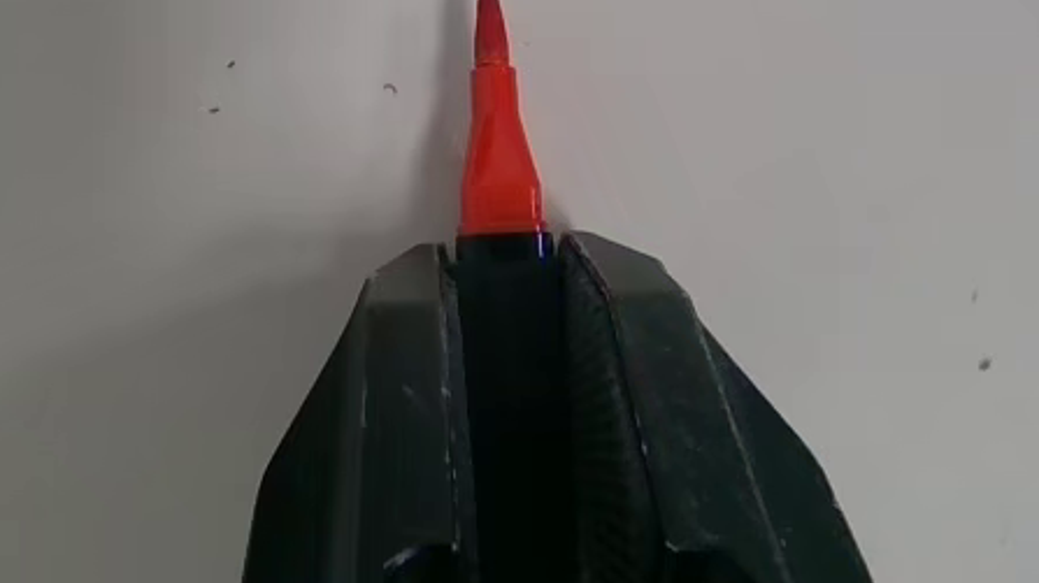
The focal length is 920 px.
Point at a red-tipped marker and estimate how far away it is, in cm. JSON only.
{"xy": [500, 180], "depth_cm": 9.9}
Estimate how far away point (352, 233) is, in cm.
10.0
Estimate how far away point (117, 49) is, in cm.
10.5
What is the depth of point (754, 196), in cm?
9.8
